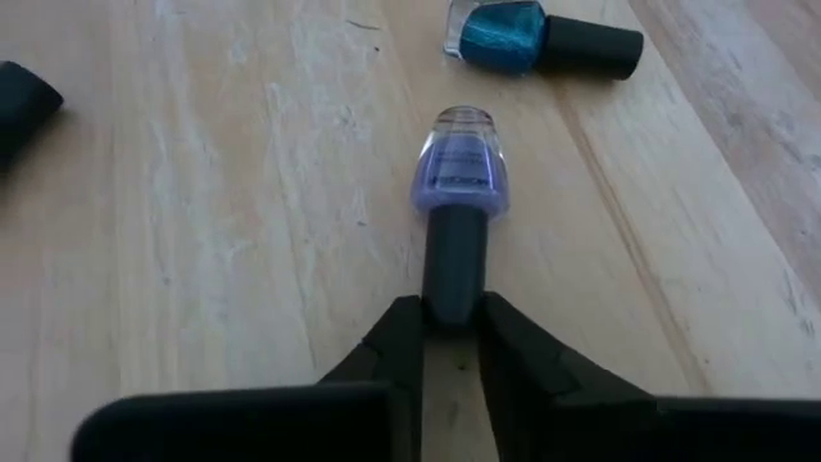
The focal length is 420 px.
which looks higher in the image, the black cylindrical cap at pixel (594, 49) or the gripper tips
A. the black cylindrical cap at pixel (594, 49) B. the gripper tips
A
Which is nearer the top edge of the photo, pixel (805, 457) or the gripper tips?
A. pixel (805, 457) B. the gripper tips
B
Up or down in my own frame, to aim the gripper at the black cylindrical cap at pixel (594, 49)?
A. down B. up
B
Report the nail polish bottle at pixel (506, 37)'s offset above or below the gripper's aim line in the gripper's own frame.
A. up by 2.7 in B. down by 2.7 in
A
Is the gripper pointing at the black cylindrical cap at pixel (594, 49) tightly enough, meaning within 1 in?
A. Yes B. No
B
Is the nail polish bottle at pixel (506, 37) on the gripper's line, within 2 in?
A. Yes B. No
B
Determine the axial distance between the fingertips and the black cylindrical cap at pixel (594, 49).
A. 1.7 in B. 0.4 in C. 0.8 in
A
